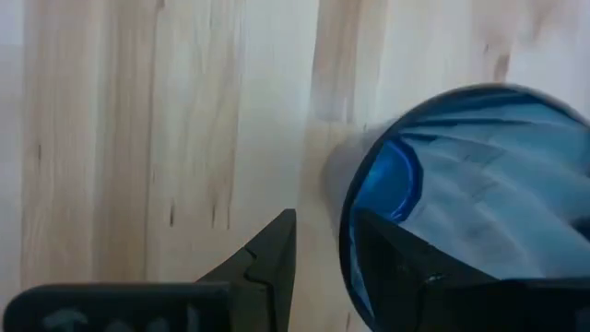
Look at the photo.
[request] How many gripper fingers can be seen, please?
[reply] Two gripper fingers can be seen.
[request] If the gripper were to line up with the point at pixel (479, 175), would it shift left or right?
[reply] right
[request] Along the approach vector, what's the offset from the TCP to the point at pixel (479, 175)? (in millimetres)
[reply] 90mm
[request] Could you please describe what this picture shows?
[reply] A black gripper is over a light wooden surface, with one finger reaching into a dark-rimmed, rounded container that has a pale blue interior and a bright blue round item inside.
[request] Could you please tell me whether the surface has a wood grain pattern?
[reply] Yes, the surface has a wood grain pattern.
